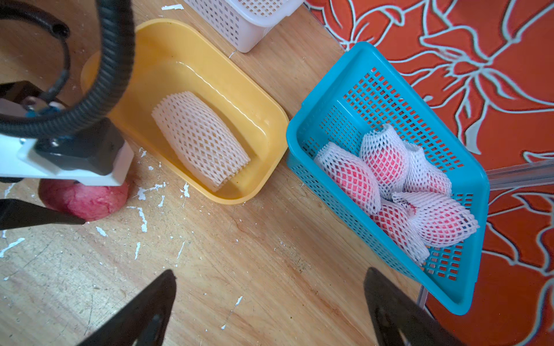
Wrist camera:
Of the left or right border of the picture, which does the yellow tray @ [179, 63] sit away from?
=> right
To bring the blue basket @ [362, 95] to the middle of the view, should the image content be dragged right or left?
=> left
Suppose the image is cut in two down the middle and only the right piece is saved. Is the blue basket @ [362, 95] in the saved piece?
=> yes
